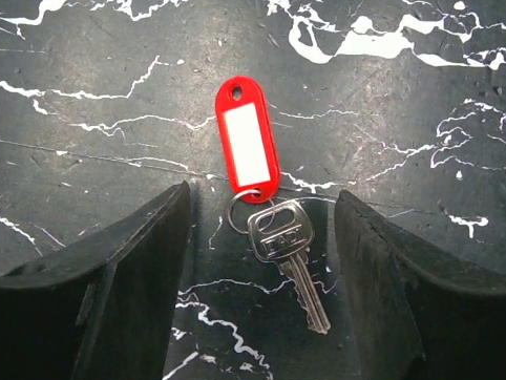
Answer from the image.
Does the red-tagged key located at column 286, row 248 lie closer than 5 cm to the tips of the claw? Yep.
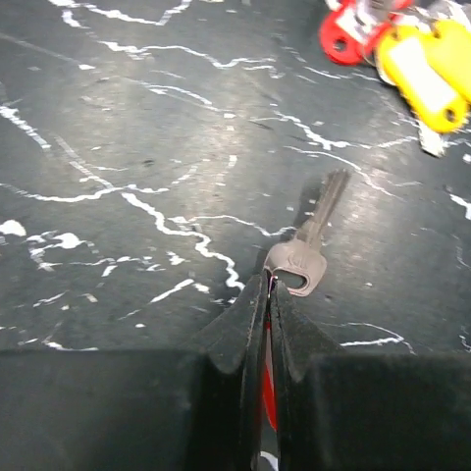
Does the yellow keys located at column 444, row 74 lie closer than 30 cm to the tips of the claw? Yep.
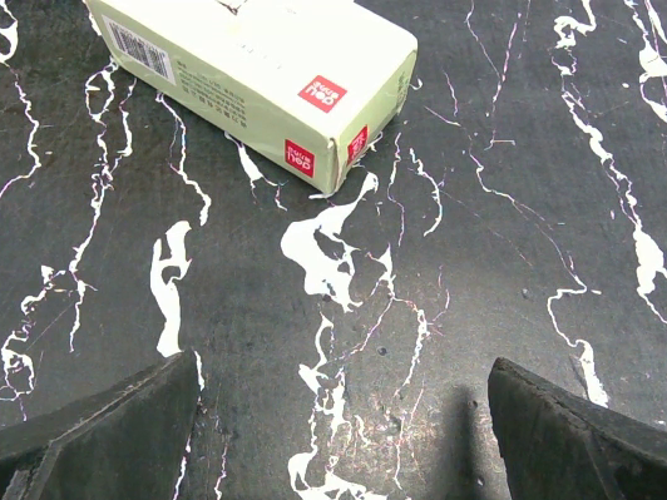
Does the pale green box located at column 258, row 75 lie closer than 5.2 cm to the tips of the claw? Nope.
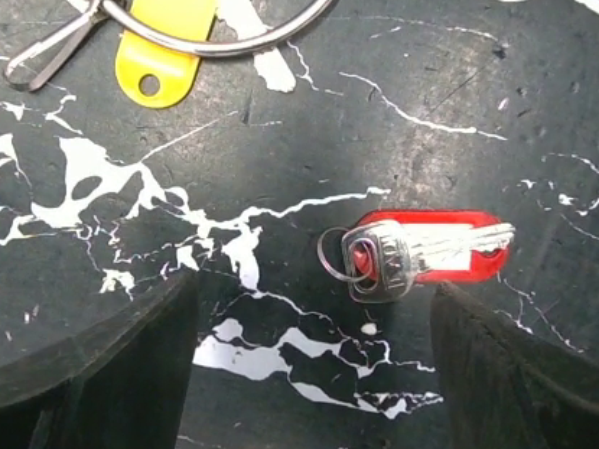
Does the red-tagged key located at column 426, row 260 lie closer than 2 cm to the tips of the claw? Nope.
